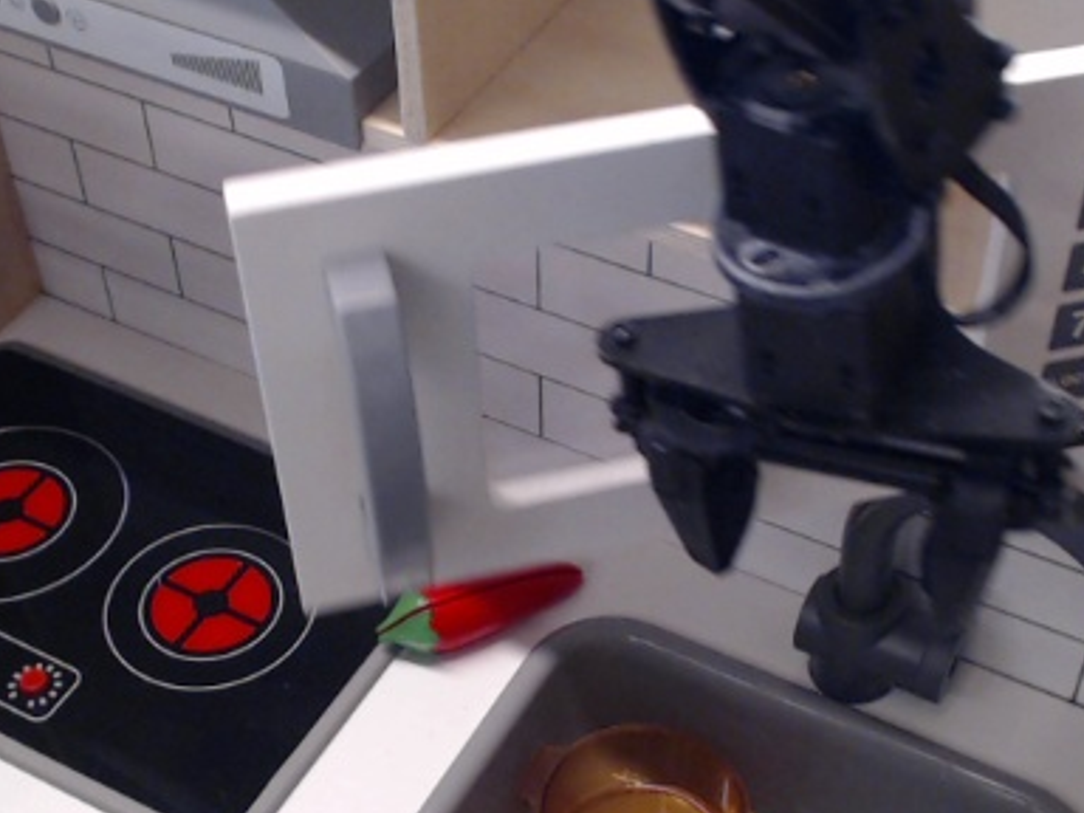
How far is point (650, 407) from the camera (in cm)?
38.2
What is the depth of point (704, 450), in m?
0.381
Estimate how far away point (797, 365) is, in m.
0.343
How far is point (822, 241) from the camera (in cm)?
30.9
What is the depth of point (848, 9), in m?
0.264
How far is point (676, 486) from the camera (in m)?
0.390
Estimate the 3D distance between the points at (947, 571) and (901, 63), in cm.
13.4
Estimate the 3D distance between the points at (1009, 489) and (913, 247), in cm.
6.7
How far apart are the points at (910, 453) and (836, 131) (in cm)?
9.8
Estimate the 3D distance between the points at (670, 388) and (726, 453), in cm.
3.0
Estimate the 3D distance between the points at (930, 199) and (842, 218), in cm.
1.7
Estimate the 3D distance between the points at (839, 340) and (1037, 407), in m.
0.046
